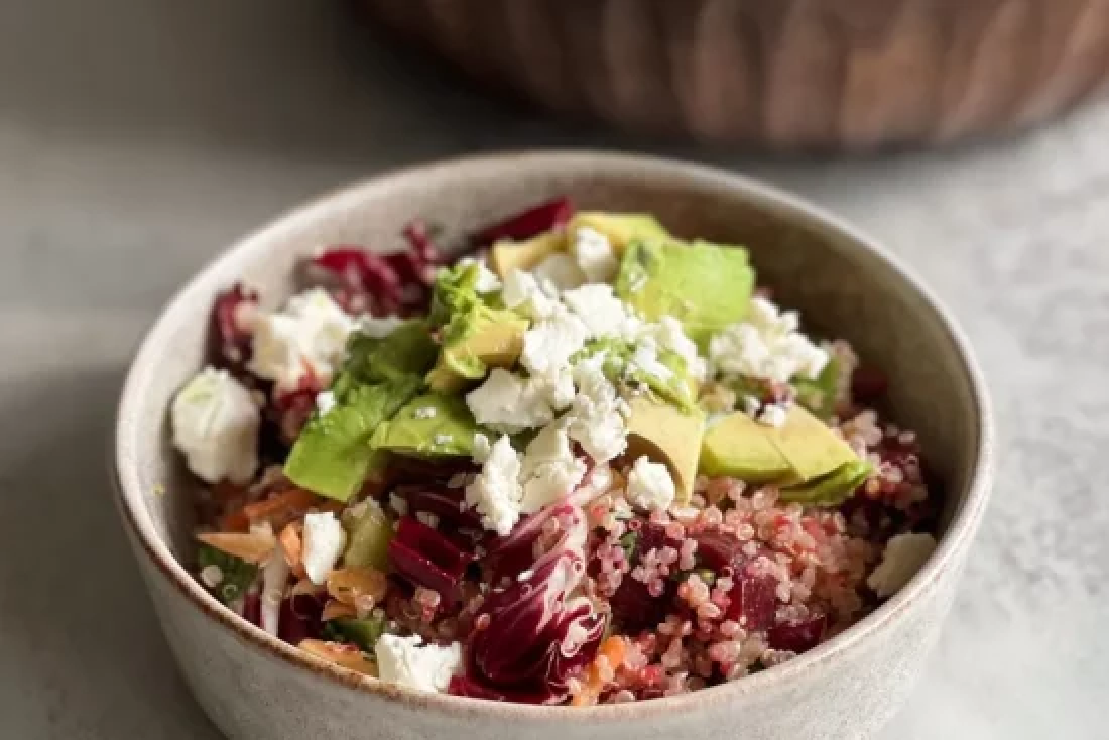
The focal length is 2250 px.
[INFO] the shredded carrot @ (281,507) depth estimate: 40.2 cm
[INFO] the crumbled white cheese @ (216,426) distance from lens: 41.8 cm
[INFO] lens-to-avocado slice @ (686,283) distance: 42.3 cm
